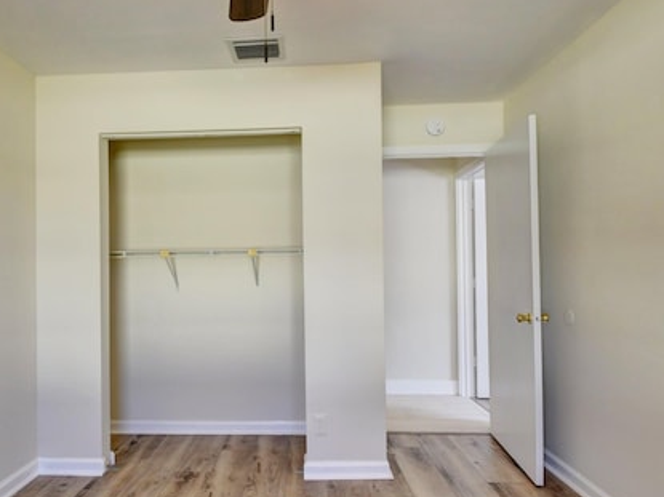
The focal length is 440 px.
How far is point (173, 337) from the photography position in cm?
314

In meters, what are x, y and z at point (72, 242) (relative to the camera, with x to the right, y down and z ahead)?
(-1.59, -0.04, 2.51)

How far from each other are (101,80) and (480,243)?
11.3 ft

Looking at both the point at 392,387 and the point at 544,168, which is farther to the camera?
the point at 392,387

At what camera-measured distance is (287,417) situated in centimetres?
319

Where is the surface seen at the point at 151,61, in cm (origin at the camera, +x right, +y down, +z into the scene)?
(-105, -108, 247)

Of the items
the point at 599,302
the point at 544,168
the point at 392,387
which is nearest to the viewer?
the point at 599,302

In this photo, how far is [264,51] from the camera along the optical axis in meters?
2.37

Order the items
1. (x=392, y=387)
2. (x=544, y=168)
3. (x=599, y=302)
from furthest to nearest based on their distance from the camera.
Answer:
(x=392, y=387) → (x=544, y=168) → (x=599, y=302)

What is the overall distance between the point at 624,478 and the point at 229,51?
9.48ft

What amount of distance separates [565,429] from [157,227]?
2.94m

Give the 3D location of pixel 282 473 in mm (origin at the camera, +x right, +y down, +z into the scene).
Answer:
(-305, 1350, 2545)

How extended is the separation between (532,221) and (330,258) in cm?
113

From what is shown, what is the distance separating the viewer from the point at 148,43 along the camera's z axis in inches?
89.7

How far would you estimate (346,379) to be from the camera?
101 inches

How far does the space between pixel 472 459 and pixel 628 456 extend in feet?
3.11

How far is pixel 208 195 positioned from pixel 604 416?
272 cm

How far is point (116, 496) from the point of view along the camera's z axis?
2.22m

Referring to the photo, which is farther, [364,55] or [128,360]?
[128,360]

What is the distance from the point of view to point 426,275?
432 cm

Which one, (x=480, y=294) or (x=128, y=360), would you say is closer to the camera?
(x=128, y=360)

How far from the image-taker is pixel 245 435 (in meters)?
3.12

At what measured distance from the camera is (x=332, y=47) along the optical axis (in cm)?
244
